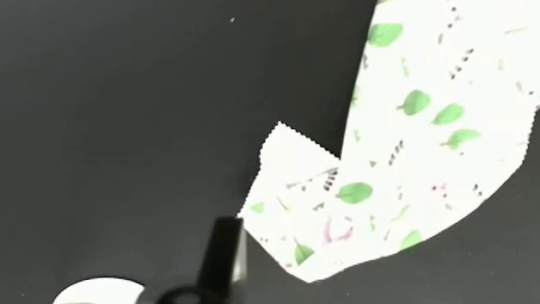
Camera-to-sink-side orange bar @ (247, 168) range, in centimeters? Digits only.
not found

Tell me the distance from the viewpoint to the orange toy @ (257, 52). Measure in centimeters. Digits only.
can't see any orange toy

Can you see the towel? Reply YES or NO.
YES

